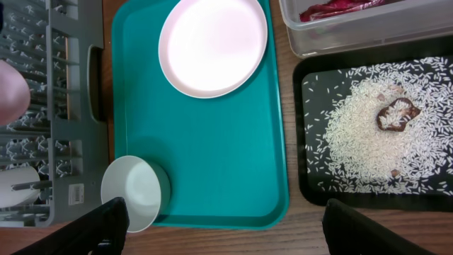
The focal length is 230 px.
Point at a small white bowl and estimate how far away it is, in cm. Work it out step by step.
Position in the image: (136, 181)
Edge pixels: (111, 163), (158, 214)
Apparent size = sqrt((158 - 111)^2 + (214 - 163)^2) = 69 px
Real size ≈ 11.5 cm
Depth = focal length * real size / apparent size = 230 * 11.5 / 69 = 38.3 cm
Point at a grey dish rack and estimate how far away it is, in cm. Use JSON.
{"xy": [54, 141], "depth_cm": 35.6}
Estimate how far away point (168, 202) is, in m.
0.390
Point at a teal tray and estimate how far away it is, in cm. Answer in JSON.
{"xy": [213, 139], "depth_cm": 37.1}
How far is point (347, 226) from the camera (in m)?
0.077
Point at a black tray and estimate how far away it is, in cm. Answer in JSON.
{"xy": [434, 47], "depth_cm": 27.3}
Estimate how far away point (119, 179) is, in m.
0.402
